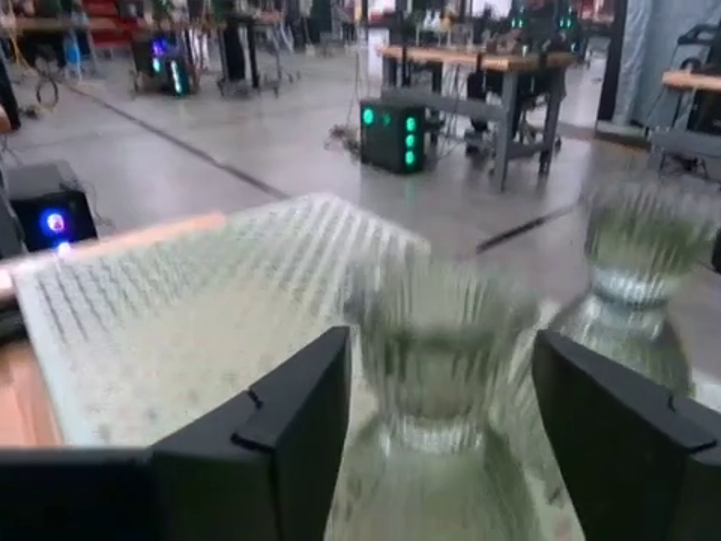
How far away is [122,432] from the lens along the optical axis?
7.15 inches

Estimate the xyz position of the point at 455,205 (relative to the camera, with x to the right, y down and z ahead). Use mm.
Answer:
(613, -418, 3082)

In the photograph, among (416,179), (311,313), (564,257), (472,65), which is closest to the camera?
(311,313)

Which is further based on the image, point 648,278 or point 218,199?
point 218,199

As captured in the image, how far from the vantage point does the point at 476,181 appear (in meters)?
3.49

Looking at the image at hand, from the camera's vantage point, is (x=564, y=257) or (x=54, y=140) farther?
(x=54, y=140)

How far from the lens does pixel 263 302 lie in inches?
10.10

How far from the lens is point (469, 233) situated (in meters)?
2.71

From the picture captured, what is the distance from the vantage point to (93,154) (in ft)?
13.68

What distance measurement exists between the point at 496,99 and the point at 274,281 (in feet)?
11.72

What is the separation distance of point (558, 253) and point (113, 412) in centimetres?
253.9

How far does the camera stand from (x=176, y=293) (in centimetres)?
26.9

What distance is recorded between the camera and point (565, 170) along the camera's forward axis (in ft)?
12.12

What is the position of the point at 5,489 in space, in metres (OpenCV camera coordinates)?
(-0.025, 0.015, 0.037)

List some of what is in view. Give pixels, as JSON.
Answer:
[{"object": "clear ribbed glass holder", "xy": [436, 361]}]

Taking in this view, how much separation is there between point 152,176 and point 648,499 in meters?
3.98

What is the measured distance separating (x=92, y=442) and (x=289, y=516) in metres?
0.14

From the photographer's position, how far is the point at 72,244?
201.7 centimetres
